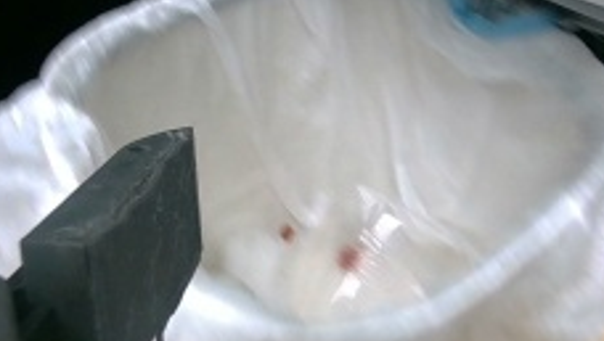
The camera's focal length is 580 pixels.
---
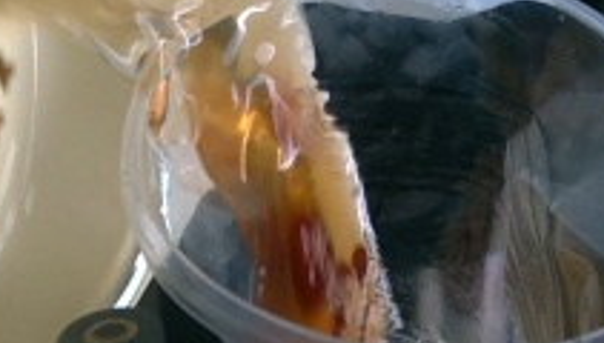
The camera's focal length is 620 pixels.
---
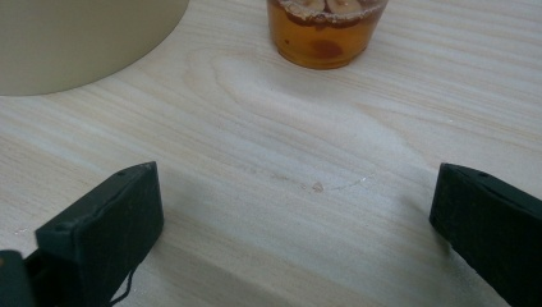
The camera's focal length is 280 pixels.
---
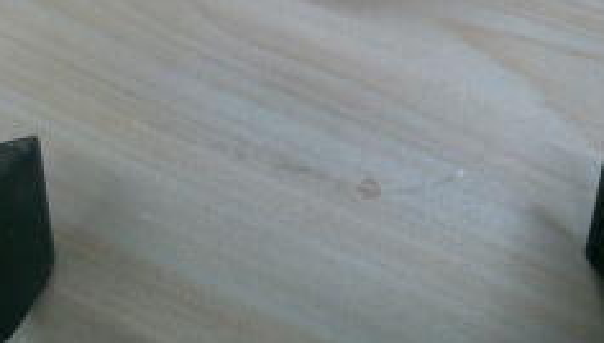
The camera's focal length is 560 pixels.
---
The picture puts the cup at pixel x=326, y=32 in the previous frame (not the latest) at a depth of 108 mm.
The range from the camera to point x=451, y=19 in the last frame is 118 mm.
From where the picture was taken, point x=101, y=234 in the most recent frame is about 96 mm away.
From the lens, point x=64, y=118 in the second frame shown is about 142 mm away.
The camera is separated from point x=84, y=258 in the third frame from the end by 137 mm.
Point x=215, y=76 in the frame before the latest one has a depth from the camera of 125 mm.
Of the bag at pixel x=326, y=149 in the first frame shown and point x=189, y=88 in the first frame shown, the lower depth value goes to point x=189, y=88 in the first frame shown.
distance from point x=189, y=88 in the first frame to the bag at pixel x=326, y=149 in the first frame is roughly 110 mm
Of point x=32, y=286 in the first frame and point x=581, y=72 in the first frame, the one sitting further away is point x=581, y=72 in the first frame.
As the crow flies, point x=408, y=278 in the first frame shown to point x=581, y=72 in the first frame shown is 181 mm.
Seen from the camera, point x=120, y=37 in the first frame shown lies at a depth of 236 mm.
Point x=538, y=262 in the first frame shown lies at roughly 169 mm from the camera.
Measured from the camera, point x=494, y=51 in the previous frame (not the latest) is 132 mm away.
